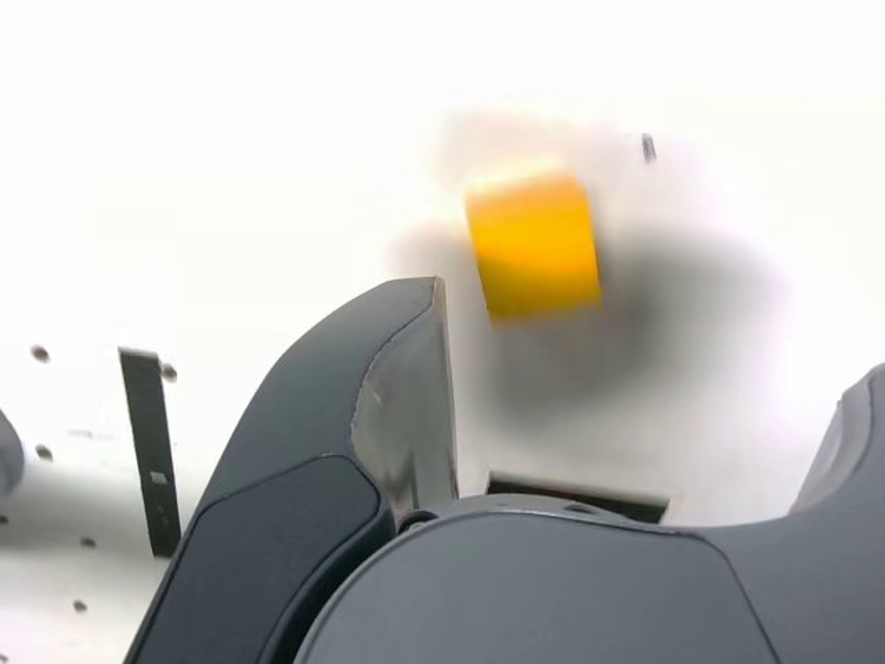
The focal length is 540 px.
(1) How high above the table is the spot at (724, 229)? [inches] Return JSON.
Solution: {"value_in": 0.0}
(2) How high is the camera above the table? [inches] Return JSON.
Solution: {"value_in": 8.5}
